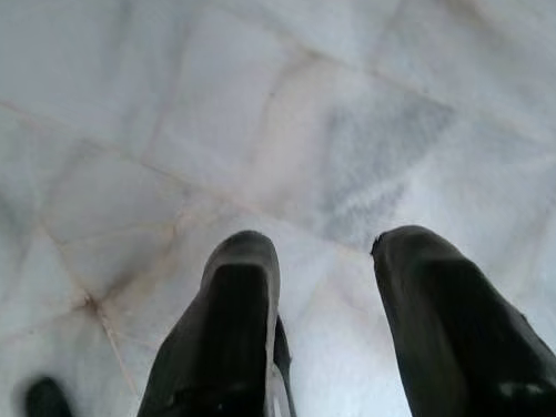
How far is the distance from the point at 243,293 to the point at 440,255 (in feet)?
0.120

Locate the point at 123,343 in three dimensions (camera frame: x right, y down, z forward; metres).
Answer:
(-0.218, 0.191, 0.617)

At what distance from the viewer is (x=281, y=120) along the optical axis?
66.0cm

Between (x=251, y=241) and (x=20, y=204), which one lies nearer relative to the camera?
(x=251, y=241)

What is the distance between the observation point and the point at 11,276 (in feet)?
2.039

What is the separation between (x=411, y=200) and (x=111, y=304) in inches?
18.07

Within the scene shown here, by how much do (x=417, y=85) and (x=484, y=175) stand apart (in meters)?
0.166

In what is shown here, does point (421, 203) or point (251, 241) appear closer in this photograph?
point (251, 241)

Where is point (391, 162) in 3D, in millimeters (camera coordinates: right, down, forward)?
(167, -67, 664)

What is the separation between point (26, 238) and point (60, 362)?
183 millimetres

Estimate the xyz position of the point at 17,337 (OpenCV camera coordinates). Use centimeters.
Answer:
(-37.1, 18.4, 61.4)

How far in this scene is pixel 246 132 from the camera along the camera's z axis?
2.157 feet

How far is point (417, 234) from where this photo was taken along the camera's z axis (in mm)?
92

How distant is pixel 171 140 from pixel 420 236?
601mm

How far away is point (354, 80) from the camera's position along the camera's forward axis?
2.200 ft

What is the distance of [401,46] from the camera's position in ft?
2.233

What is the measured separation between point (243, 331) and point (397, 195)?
0.625m

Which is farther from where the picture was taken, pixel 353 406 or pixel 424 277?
pixel 353 406

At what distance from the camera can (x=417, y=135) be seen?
66.9 centimetres

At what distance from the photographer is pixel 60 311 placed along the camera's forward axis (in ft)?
2.033

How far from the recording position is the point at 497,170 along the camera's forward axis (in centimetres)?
67.3
